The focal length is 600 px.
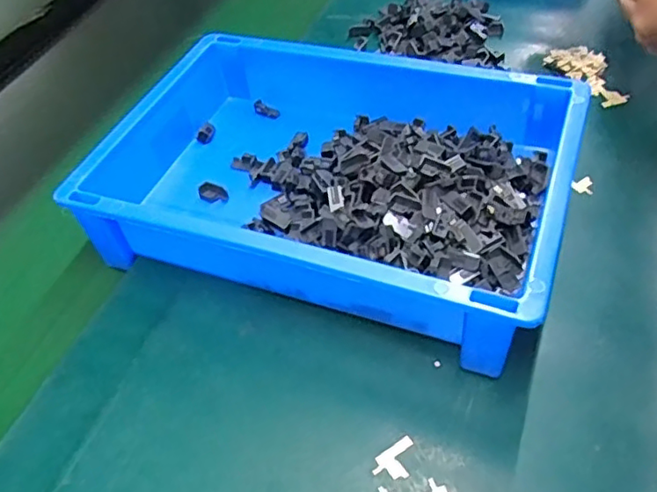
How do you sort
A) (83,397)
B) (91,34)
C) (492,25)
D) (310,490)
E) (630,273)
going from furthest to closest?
(91,34)
(492,25)
(630,273)
(83,397)
(310,490)

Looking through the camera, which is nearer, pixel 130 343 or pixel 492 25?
pixel 130 343

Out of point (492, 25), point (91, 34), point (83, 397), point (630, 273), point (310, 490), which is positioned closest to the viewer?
point (310, 490)

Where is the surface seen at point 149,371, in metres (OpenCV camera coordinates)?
(-0.108, 0.076, 0.365)

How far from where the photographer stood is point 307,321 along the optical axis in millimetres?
380

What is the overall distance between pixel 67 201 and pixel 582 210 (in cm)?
35.5

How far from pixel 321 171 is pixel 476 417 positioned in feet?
0.669

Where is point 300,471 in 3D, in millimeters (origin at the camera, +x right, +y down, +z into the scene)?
(-15, 121, 322)

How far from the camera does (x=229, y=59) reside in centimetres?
50.3

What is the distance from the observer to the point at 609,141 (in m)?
0.482

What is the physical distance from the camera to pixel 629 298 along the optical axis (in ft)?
1.254

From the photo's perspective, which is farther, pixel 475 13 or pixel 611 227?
pixel 475 13

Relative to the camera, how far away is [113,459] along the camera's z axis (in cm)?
33.3

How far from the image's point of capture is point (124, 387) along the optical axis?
1.176ft

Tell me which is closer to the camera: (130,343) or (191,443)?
(191,443)

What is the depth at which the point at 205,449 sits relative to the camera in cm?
33.4

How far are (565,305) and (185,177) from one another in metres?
0.291

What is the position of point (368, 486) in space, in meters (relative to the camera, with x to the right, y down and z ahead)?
(0.021, 0.125, 0.313)

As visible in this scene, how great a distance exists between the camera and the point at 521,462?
1.045 feet

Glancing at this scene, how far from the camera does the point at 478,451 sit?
0.325 metres

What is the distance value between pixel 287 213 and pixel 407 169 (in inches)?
3.51

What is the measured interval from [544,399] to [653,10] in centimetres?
30.0

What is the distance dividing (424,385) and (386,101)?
23.9 cm
